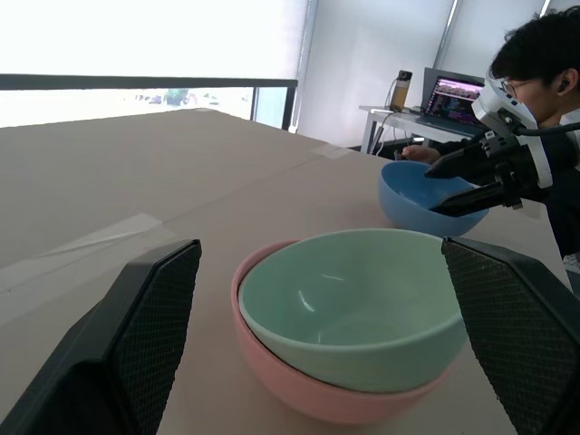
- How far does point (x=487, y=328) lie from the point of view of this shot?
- 3.1 inches
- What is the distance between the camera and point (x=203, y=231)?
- 15.2 inches
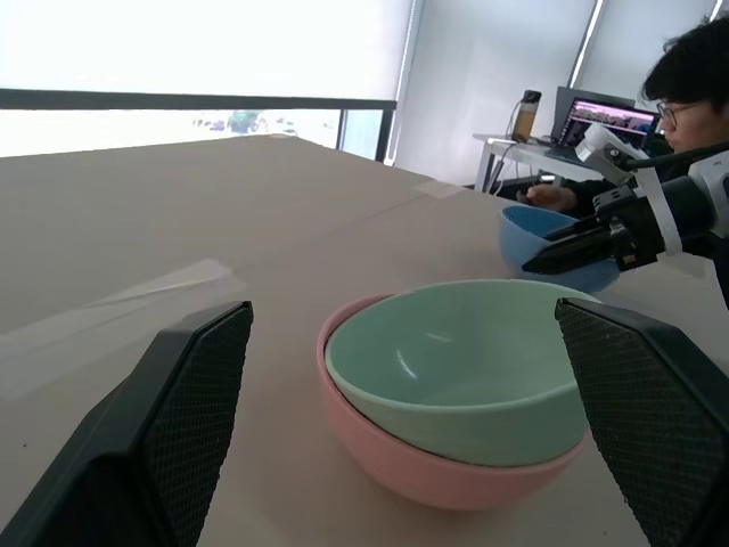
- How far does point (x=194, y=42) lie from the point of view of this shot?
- 36.1 inches
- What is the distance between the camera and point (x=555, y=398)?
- 6.0 inches
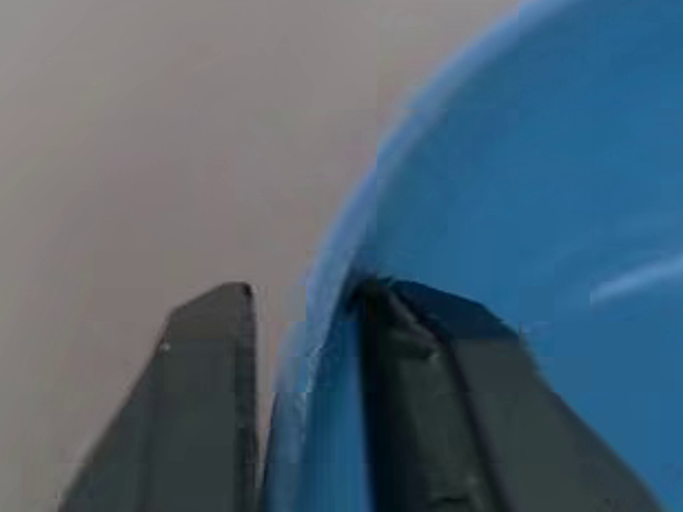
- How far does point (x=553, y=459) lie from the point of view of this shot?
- 2.7 inches
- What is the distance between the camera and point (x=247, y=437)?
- 2.7 inches
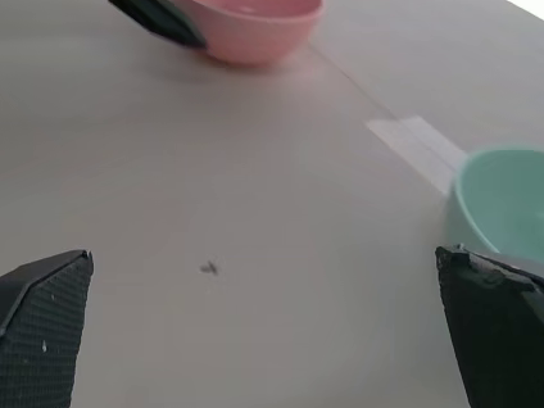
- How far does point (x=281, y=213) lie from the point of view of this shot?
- 12.3 inches
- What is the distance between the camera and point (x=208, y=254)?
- 10.8 inches
